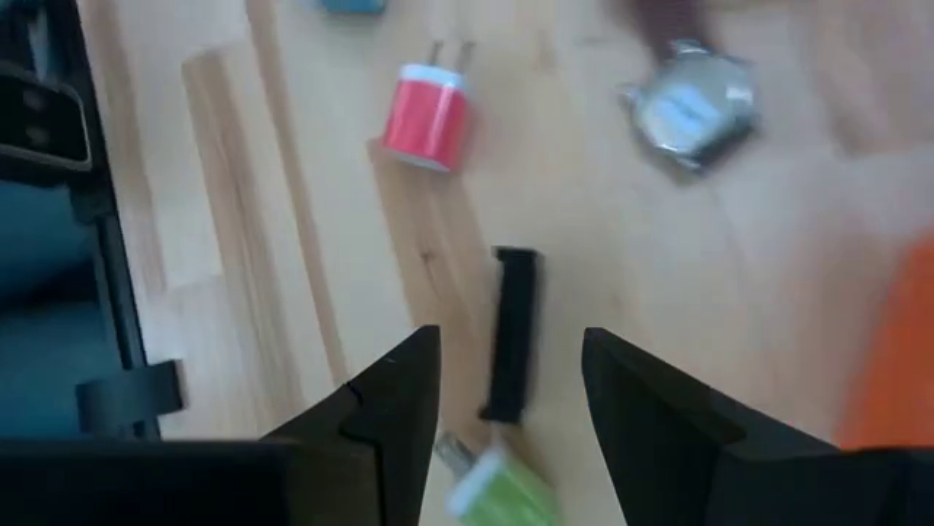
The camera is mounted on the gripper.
Using the gripper's own axes, the move from the fingertips to the watch is 7.0 cm right, 4.9 cm up and 8.7 cm forward.
For the fingertips to be even with the pink charger, the arm must advance 9.1 cm.
The side of the gripper that the pink charger is on is the left.
Viewed through the wrist-mounted camera, the pink charger is displaced vertically from the gripper's boresight by 4.4 cm up.
The lateral move that lines the hand up with the black bar is 0.8 cm right.
